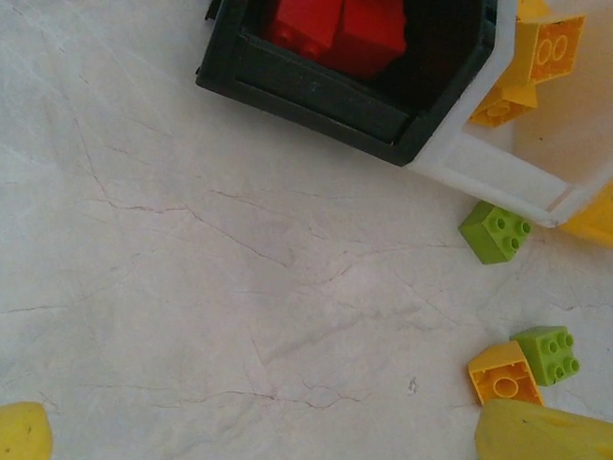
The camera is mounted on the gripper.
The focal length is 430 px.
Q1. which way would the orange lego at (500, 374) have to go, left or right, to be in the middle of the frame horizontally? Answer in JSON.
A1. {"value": "left"}

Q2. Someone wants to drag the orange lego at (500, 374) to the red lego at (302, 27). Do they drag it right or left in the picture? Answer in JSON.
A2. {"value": "left"}

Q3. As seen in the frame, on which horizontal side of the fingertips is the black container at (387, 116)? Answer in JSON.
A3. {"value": "right"}

